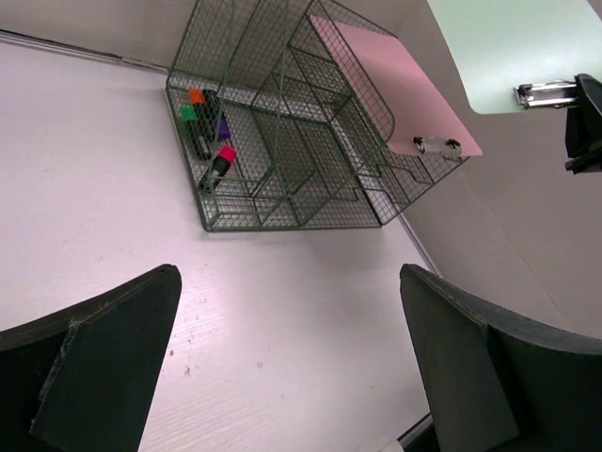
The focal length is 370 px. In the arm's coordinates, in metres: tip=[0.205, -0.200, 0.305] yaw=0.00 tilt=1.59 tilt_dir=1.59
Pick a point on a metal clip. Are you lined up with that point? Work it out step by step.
Metal clip: at (557, 94)
Where the gripper would land if it went straight down: (133, 427)
Error right in the picture ≈ 0.288 m
Error up in the picture ≈ 0.291 m
Picture right, in the arm's axes = (cos(yaw), sin(yaw)) = (cos(0.00), sin(0.00)) = (1.000, 0.000)
Picture up, in the arm's axes = (-sin(yaw), cos(yaw)) = (0.000, 1.000)
Move = error right × picture right + error up × picture up = 0.288 × (1.000, 0.000) + 0.291 × (0.000, 1.000) = (0.288, 0.291) m
New position = tip + move = (0.205, -0.200) + (0.288, 0.291) = (0.493, 0.091) m
Length of the move = √(0.288² + 0.291²) = 0.409 m
Lined up (within 0.02 m)? 0.409 ≥ 0.02, so no
